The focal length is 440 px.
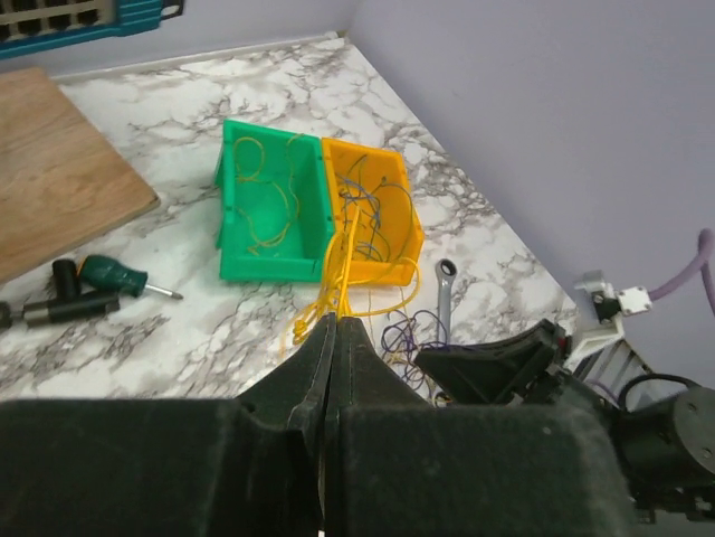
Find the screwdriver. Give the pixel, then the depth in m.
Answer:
[112,272], 0.423 m

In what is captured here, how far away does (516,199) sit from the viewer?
0.766 metres

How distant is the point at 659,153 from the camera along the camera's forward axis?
1.945 feet

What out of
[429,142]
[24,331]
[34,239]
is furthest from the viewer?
[429,142]

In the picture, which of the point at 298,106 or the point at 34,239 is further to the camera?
the point at 298,106

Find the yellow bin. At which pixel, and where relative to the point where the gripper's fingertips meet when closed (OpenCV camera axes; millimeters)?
[408,224], offset (68, -82, 414)

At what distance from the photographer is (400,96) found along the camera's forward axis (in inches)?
32.54

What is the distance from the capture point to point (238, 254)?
0.472 meters

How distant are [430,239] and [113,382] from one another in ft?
1.488

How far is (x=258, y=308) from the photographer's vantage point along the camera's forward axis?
0.502 metres

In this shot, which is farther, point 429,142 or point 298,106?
point 429,142

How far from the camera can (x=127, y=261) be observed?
464 millimetres

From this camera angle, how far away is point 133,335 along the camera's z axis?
17.07 inches

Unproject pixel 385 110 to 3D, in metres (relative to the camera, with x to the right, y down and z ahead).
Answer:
(0.045, -0.288, 0.770)

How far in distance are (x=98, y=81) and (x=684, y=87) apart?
0.742 m

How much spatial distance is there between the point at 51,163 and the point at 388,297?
16.36 inches

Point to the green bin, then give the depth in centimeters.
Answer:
(268, 269), 48.7 centimeters

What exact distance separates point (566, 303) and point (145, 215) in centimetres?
64.9

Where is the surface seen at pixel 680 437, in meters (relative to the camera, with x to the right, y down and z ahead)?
(0.200, 0.102, 0.270)

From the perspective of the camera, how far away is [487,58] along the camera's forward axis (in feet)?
2.277
